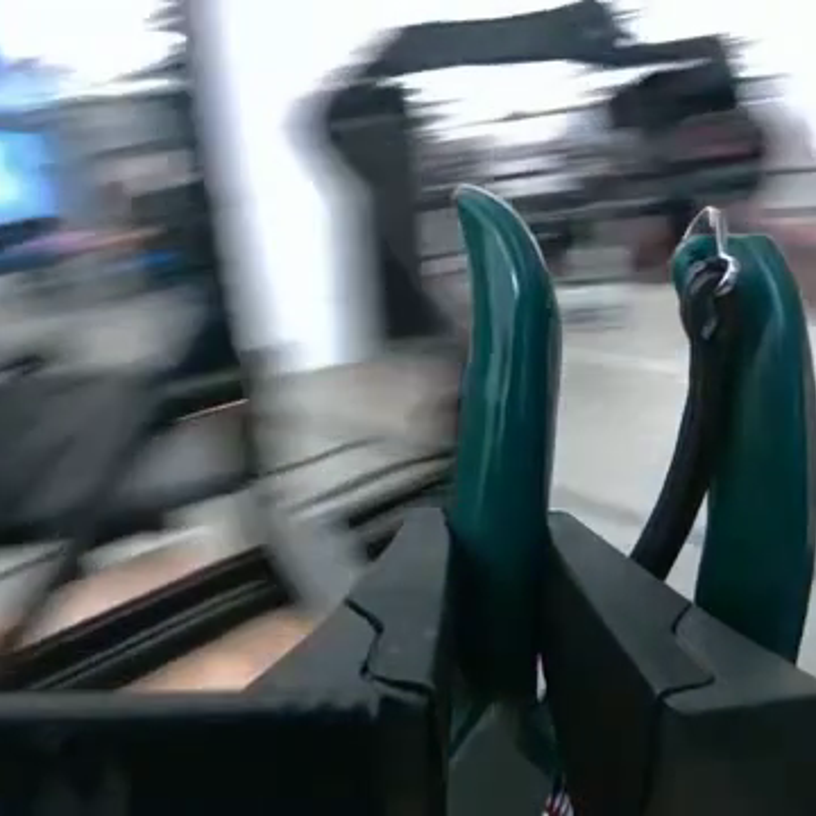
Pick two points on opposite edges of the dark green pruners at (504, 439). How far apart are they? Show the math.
Physical size ≈ 1.3 cm
Endpoints: (458, 438), (551, 441)
Size in the image = √((551 - 458)² + (441 - 438)²) = 93 px
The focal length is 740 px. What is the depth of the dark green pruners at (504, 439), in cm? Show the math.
Depth = focal length × physical size / size in the image = 740 × 1.3 / 93 = 10.3 cm
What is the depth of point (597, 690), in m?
0.07
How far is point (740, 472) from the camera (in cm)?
10.2
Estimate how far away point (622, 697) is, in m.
0.07
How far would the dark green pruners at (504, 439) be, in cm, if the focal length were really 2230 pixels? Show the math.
Depth = focal length × physical size / size in the image = 2230 × 1.3 / 93 = 31.2 cm
